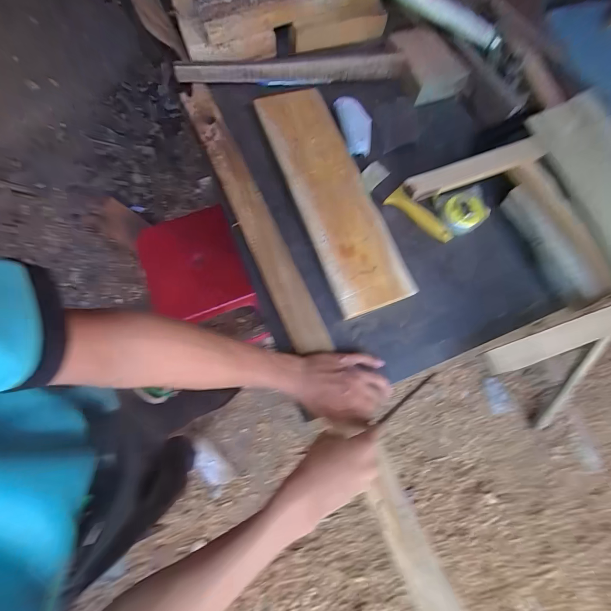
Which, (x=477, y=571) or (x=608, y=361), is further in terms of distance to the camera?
(x=608, y=361)

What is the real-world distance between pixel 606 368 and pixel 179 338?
4.362 ft

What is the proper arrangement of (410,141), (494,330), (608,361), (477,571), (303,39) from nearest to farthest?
(494,330) < (410,141) < (303,39) < (477,571) < (608,361)

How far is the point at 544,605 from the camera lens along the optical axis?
872 millimetres

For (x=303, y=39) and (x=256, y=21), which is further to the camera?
(x=303, y=39)

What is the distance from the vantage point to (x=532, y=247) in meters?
0.46

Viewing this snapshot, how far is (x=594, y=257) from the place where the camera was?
406 millimetres

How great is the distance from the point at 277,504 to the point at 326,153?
1.607ft

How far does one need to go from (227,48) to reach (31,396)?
0.63 meters

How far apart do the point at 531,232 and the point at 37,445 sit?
2.076ft

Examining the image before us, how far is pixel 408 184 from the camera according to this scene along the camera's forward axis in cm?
44.1

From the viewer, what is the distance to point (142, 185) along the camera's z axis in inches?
53.16

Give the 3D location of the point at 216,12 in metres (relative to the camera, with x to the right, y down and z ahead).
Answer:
(-0.153, -0.506, 0.519)

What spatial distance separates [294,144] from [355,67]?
202 millimetres

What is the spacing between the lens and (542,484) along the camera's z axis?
975mm

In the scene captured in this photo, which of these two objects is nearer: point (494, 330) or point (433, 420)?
point (494, 330)

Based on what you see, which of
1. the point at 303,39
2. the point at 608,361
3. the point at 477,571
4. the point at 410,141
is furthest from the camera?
the point at 608,361

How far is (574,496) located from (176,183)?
6.144 ft

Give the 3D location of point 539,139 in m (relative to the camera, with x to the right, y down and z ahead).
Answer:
(0.345, -0.246, 0.444)

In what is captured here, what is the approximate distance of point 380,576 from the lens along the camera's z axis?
89.1cm

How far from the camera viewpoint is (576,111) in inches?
17.38

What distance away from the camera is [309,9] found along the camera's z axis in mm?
542

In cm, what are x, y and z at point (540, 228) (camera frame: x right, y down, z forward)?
(35.0, -11.5, 44.8)
